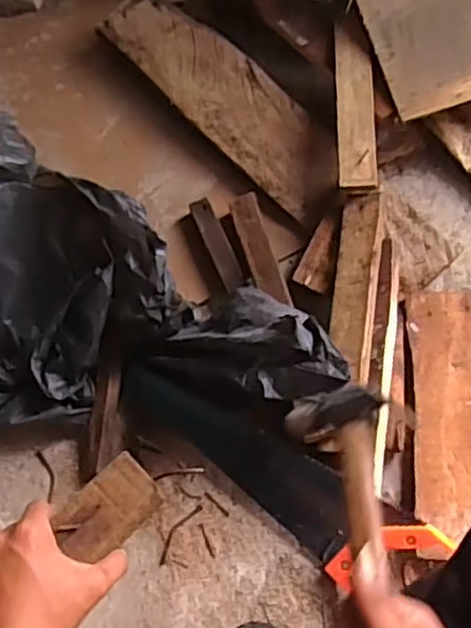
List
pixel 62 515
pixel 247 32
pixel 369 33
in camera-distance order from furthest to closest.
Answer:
pixel 247 32 → pixel 369 33 → pixel 62 515

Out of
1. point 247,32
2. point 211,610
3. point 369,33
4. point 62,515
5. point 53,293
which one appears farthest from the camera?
point 247,32

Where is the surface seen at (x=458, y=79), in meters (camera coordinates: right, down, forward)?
(0.277, -0.286, 0.881)

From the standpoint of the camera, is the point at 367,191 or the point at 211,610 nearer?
the point at 211,610

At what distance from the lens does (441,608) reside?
0.522 m

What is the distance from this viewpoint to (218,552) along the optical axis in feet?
2.400

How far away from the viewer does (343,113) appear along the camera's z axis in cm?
86.7

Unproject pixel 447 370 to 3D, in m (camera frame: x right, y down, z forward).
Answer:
(0.247, 0.067, 0.795)

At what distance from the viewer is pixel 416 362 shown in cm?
79.1

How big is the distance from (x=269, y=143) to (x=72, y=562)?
60.6 centimetres

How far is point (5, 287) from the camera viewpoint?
2.622 feet

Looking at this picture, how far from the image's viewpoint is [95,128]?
960 millimetres

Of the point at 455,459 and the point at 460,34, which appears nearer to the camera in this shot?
the point at 455,459

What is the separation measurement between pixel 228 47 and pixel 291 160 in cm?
19.1

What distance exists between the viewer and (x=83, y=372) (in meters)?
0.782

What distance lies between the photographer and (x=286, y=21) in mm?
951

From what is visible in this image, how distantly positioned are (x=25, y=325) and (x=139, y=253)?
0.172 meters

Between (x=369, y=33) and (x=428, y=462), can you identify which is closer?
(x=428, y=462)

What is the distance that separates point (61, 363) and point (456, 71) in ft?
1.951

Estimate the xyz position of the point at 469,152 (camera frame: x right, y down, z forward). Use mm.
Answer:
(297, -202, 894)

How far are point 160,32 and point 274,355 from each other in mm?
553

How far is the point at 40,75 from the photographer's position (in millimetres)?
998

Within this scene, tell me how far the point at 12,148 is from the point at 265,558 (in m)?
0.513
